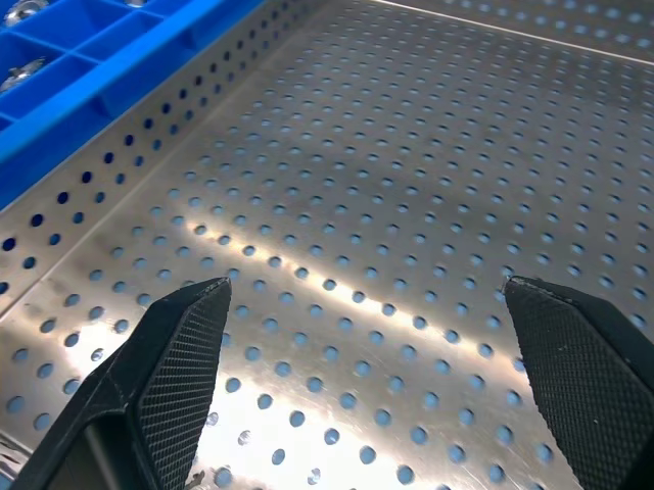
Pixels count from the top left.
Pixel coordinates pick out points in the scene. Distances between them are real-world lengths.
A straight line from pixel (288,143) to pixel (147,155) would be 9.2 cm long.
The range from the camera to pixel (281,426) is 17.6 cm.
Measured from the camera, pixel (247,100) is 30.5 cm away.
